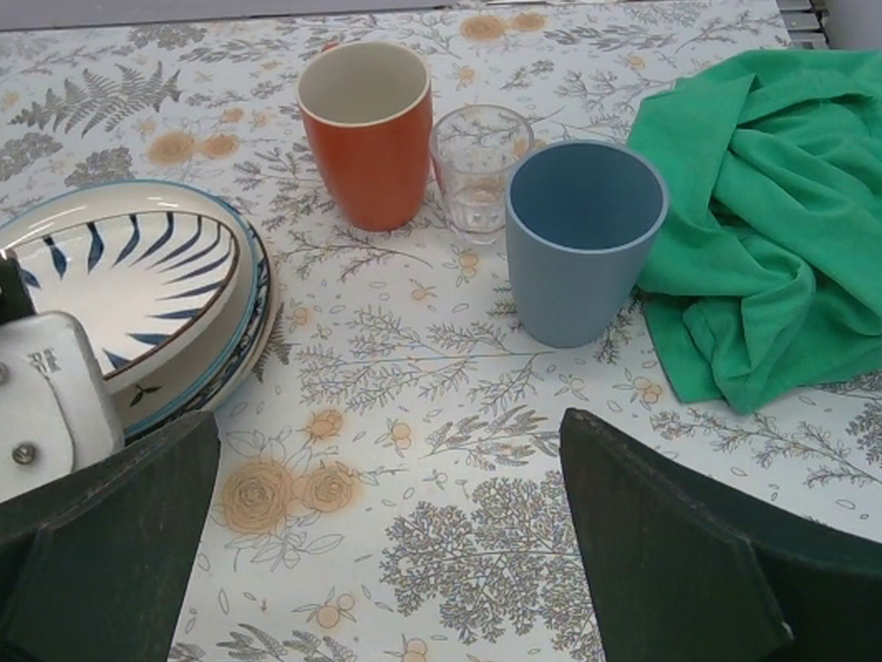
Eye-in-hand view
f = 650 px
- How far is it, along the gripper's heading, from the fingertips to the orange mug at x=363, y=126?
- roughly 24.6 cm
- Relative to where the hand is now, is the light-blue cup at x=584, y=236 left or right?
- right
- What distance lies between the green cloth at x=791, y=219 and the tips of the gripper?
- roughly 28.9 cm
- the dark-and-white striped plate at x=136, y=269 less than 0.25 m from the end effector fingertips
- no
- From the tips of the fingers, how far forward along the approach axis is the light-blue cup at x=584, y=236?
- roughly 20.8 cm
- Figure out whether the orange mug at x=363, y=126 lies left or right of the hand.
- left
